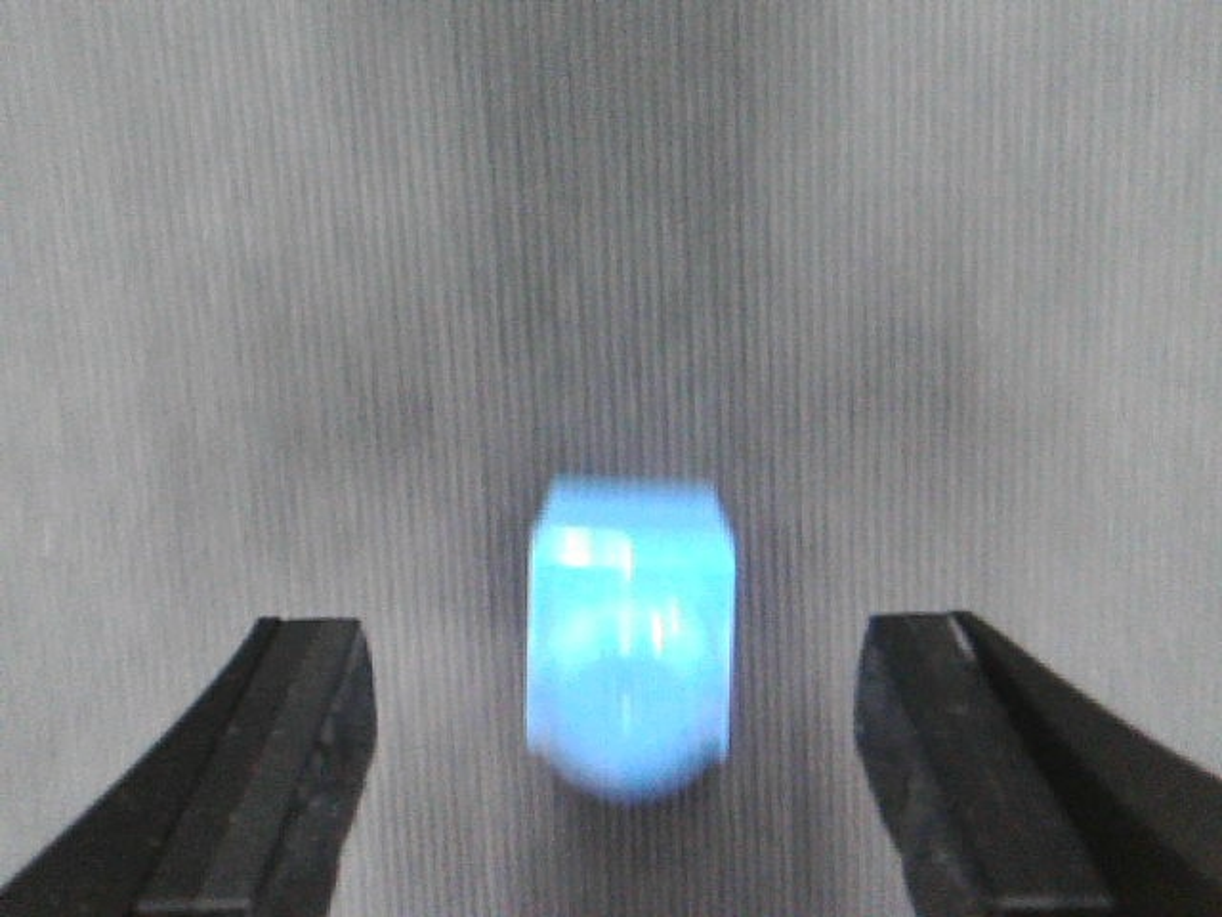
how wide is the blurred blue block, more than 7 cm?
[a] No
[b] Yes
a
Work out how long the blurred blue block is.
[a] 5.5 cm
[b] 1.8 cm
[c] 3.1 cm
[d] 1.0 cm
a
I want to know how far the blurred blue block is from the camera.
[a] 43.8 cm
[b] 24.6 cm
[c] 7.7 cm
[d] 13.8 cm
d
